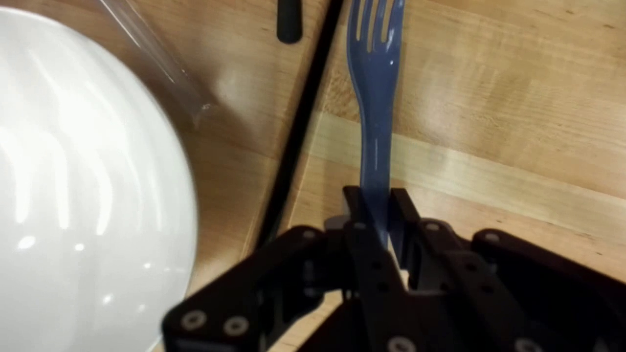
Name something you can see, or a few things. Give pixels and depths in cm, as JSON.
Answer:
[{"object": "grey fork", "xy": [377, 108], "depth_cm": 17.3}]

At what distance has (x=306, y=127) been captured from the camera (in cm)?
22.7

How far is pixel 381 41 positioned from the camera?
170 millimetres

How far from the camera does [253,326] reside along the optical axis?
0.085 metres

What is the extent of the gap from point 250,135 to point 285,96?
1.30 inches

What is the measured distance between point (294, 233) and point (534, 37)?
193 mm

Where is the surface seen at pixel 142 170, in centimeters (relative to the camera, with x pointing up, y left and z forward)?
(0.4, 9.5, 19.9)

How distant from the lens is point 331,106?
0.220 m

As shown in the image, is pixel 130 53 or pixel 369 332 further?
pixel 130 53

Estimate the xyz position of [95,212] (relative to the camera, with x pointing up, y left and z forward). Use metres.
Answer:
(-0.021, 0.129, 0.212)

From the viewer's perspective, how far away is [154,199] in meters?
0.196

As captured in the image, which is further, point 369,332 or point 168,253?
point 168,253

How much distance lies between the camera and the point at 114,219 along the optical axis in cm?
21.0

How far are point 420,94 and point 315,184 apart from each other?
3.33 inches

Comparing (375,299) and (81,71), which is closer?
(375,299)

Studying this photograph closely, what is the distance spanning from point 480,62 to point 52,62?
229 millimetres

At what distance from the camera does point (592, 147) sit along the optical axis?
219mm

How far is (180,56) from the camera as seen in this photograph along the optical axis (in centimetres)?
21.8
